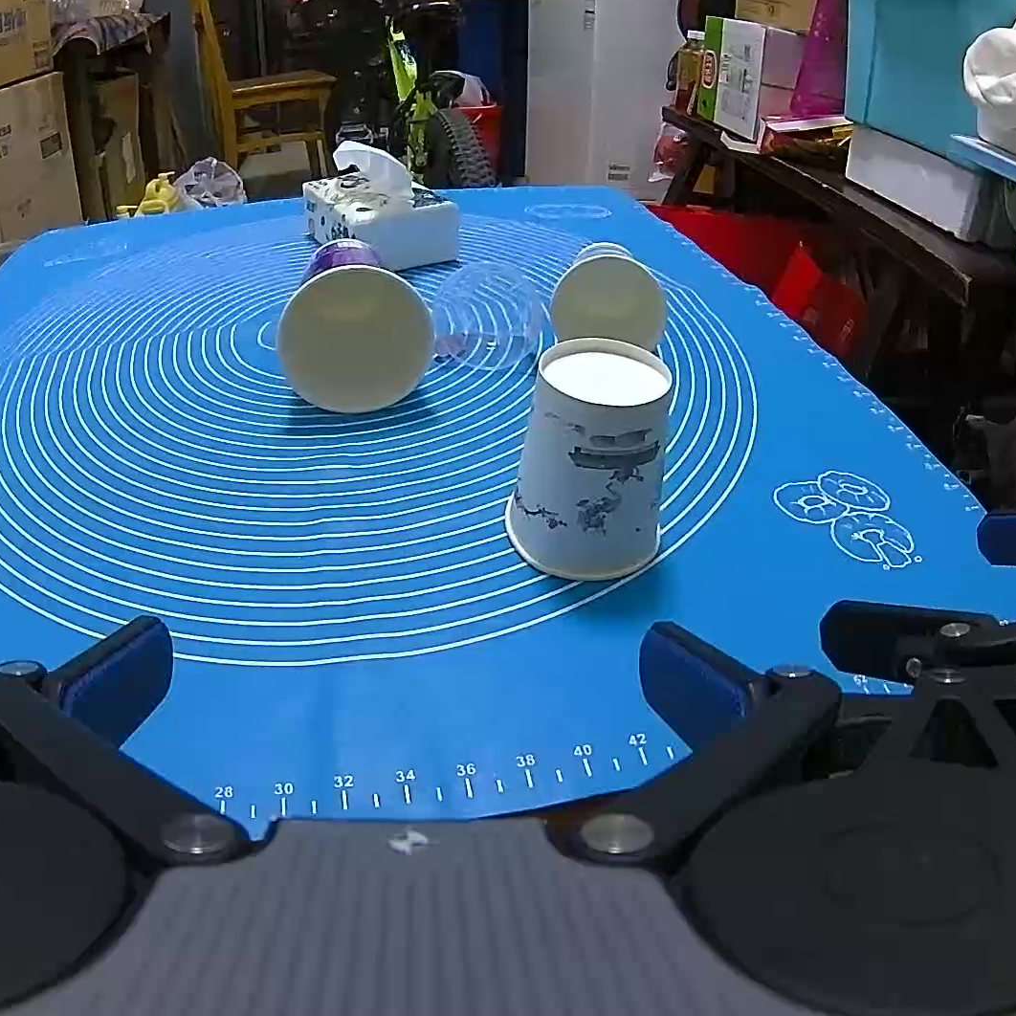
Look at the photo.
real length of the white cup @ (x=582, y=514): 9.5 cm.
the tissue box @ (x=407, y=233) depth estimate: 52.7 cm.
estimated 3D distance, the white cup @ (x=582, y=514) to the tissue box @ (x=407, y=233): 33.3 cm.
